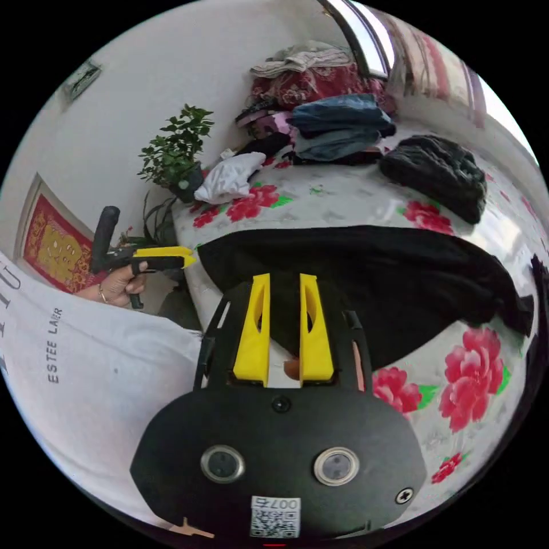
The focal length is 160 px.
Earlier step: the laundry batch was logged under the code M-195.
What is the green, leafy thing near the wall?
It is a potted plant.
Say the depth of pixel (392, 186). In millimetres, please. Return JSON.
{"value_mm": 422}
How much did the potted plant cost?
The photo doesn't show what the plant cost, so I can't tell.
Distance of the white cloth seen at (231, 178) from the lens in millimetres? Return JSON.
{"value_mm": 609}
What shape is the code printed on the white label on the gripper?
The printed code is square.
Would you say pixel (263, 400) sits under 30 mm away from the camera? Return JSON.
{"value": false}
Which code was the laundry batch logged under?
Code M-195
